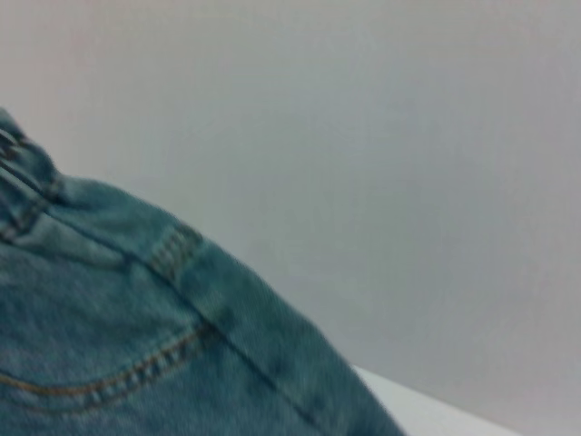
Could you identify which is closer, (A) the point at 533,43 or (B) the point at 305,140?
(A) the point at 533,43

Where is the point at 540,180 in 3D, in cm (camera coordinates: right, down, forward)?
(11.0, -1.7, 24.9)

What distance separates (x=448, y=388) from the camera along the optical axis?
33.9cm

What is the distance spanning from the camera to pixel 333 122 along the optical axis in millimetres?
293

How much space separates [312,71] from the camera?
0.29 metres

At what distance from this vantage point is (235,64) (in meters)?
0.31

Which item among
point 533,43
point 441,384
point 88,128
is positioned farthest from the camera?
point 88,128

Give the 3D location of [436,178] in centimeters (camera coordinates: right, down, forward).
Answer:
(7.0, -2.0, 27.6)

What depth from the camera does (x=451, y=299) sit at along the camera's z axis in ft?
1.00

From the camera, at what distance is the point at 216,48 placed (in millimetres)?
313

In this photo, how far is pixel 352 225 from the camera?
31.8 centimetres

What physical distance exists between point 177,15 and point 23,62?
6.71 inches

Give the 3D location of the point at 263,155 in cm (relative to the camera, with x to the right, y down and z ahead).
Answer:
(-2.0, -3.8, 33.0)

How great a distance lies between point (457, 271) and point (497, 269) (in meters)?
0.02

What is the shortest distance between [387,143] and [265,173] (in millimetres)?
85

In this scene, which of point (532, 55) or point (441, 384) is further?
point (441, 384)

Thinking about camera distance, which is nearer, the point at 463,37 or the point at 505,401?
the point at 463,37

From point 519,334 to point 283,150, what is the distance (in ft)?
0.54

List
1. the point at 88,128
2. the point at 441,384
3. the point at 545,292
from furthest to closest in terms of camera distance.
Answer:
the point at 88,128 > the point at 441,384 > the point at 545,292

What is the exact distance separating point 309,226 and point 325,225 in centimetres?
1.2

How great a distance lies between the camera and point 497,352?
0.31 metres

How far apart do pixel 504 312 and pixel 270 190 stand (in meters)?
0.15

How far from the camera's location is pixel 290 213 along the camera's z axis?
0.34 metres
